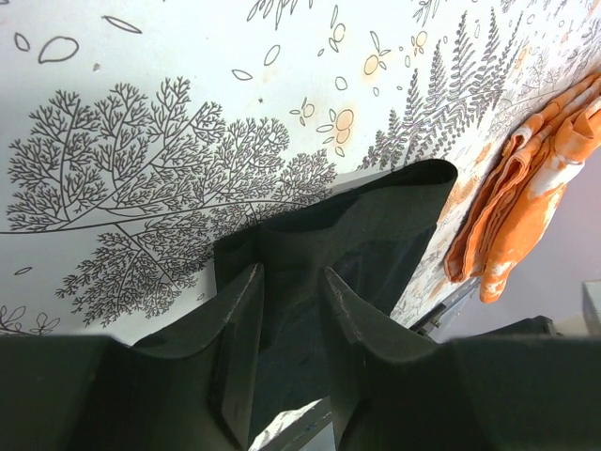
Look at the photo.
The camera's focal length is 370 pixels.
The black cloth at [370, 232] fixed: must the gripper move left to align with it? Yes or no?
no

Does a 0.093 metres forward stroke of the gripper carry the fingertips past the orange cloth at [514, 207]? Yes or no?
no

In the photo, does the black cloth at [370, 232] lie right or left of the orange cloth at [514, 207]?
left

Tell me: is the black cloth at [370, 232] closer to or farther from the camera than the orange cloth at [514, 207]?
closer

